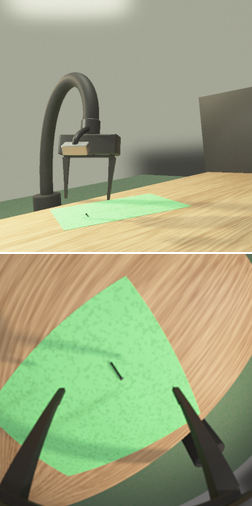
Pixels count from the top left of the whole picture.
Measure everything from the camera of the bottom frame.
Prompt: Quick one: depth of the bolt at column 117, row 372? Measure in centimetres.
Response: about 16.0 centimetres

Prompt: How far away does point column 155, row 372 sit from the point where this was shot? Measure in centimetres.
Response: about 17.1 centimetres

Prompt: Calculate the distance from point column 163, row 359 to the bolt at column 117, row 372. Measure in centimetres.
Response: about 5.8 centimetres

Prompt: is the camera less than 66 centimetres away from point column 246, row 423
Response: no

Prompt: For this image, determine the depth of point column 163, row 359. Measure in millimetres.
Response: about 164 millimetres

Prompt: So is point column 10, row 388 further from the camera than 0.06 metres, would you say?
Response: yes

